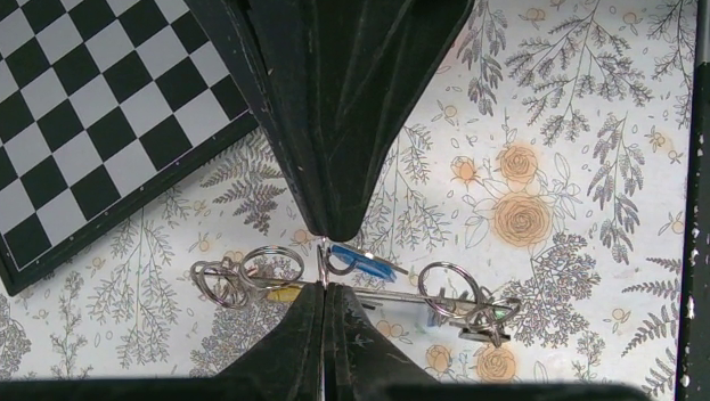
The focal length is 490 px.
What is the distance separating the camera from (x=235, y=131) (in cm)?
38.4

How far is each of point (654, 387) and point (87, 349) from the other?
1.387ft

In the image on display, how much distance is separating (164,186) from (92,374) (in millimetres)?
164

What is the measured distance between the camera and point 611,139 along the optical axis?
362 millimetres

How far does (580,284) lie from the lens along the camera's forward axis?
343 millimetres

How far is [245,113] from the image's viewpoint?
0.386 meters

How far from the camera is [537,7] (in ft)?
1.288

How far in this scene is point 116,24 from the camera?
1.379 feet

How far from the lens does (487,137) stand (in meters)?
0.375

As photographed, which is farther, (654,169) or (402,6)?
(654,169)

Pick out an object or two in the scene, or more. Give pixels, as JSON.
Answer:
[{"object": "yellow tag", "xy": [284, 294]}, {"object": "blue tag", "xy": [359, 260]}]

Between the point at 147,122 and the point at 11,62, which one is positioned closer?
the point at 147,122

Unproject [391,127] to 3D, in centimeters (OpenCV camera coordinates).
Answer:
(1.0, -2.1, 14.1)

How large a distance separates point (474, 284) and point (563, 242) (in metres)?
0.070

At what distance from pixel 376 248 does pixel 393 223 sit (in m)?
0.023

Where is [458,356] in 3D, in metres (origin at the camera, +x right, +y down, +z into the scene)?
(0.074, 0.111, 0.344)

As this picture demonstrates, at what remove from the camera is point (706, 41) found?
0.367 metres

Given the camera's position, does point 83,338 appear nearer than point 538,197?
No
